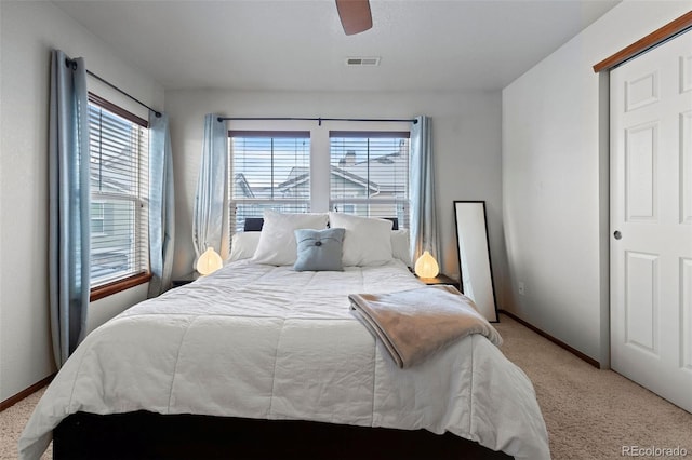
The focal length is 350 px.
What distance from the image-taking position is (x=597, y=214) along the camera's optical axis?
8.18ft

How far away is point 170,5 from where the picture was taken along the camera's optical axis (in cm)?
227

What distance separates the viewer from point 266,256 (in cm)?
283

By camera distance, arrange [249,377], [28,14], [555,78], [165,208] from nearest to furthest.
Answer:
1. [249,377]
2. [28,14]
3. [555,78]
4. [165,208]

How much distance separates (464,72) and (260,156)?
220 cm

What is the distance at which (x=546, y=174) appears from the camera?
3.07m

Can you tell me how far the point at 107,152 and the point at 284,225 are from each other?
5.21 ft

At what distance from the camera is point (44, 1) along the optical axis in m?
2.21

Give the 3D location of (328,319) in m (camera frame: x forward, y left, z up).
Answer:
(1.37, 0.07, -0.35)

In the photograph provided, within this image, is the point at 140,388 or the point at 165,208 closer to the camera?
the point at 140,388

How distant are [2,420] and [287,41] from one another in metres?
2.93

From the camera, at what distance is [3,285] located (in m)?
1.97

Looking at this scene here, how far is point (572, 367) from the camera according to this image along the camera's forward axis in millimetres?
2469

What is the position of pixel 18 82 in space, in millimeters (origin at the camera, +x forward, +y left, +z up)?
(2053, 1920, 866)

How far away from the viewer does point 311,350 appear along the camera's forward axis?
4.08 feet

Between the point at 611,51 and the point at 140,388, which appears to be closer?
the point at 140,388

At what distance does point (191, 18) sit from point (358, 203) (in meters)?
2.18

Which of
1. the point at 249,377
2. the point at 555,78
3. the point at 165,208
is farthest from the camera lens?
the point at 165,208

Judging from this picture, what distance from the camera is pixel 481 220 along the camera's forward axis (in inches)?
146

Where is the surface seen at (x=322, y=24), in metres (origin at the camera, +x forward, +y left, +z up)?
(2.47, 0.16, 1.46)

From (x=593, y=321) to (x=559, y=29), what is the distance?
2.15m

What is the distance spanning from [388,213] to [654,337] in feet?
7.78

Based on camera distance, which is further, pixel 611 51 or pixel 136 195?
pixel 136 195
